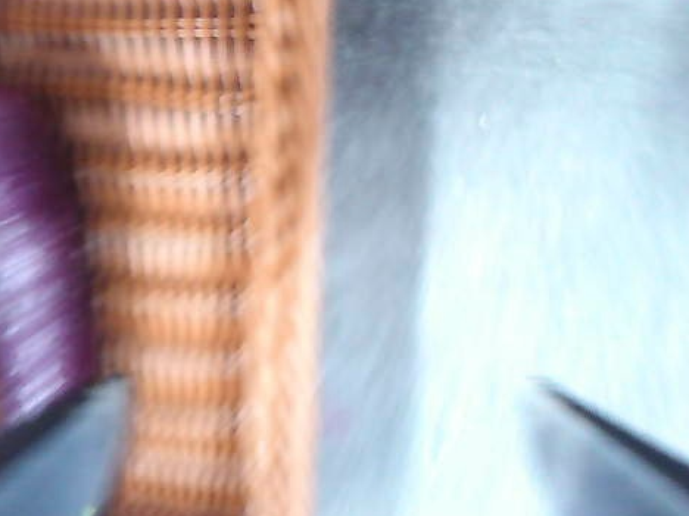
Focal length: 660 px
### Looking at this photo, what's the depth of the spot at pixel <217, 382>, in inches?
9.5 inches

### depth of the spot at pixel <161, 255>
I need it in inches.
9.1 inches

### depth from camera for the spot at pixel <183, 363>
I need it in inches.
9.5 inches

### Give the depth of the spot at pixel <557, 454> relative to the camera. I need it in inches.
4.1 inches

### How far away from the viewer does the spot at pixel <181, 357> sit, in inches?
9.5 inches

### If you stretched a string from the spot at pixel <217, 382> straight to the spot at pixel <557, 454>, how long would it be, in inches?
6.3 inches

